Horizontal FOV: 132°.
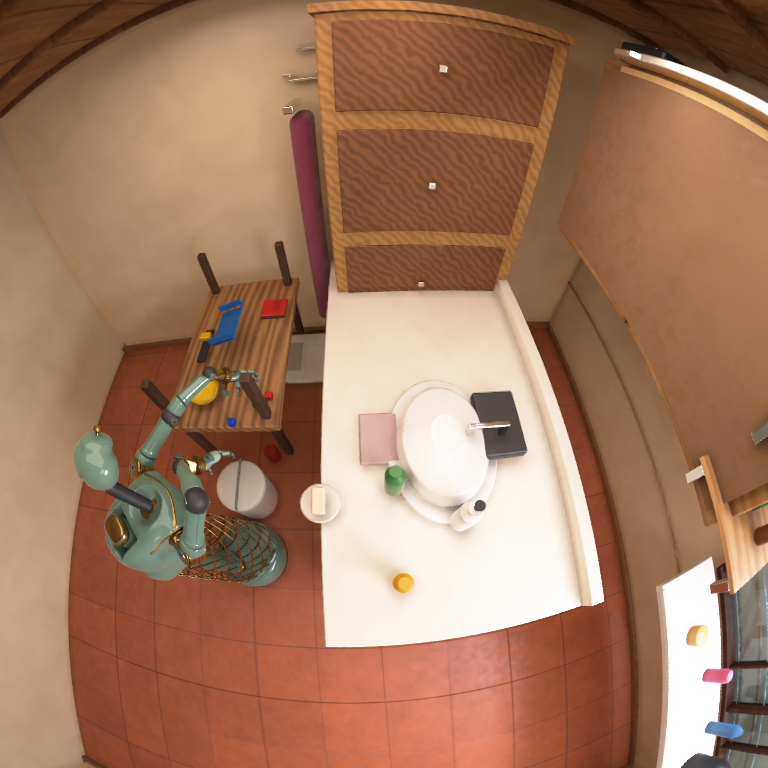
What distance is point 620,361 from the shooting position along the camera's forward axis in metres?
1.864

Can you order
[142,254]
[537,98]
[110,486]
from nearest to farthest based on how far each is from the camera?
[110,486], [537,98], [142,254]

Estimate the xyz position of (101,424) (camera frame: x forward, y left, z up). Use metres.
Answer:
(2.208, 2.534, -0.363)

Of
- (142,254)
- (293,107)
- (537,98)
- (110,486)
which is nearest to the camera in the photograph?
(110,486)

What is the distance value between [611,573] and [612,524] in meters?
0.362

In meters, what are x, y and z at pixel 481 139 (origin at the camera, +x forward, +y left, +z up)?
(1.049, -0.394, 0.988)

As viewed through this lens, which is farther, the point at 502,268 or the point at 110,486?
the point at 502,268

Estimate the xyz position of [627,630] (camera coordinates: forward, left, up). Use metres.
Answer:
(1.397, -1.685, -1.706)

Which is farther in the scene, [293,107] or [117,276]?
[117,276]

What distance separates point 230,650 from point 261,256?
2.596m

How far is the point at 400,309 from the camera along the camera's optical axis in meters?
1.680

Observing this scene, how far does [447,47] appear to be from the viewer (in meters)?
0.723

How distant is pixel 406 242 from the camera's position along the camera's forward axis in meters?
1.502

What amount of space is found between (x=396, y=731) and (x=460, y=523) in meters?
1.588

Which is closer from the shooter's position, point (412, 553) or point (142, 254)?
point (412, 553)

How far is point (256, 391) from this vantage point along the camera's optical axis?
121.9 cm

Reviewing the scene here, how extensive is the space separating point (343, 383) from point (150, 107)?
191.8cm

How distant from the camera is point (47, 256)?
1485mm

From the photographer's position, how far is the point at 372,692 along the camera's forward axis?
132.7 centimetres

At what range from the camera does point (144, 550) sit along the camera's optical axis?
0.728 meters

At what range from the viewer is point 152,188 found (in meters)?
1.471

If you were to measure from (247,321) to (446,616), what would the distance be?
168.5 cm

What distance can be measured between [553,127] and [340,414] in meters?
1.995
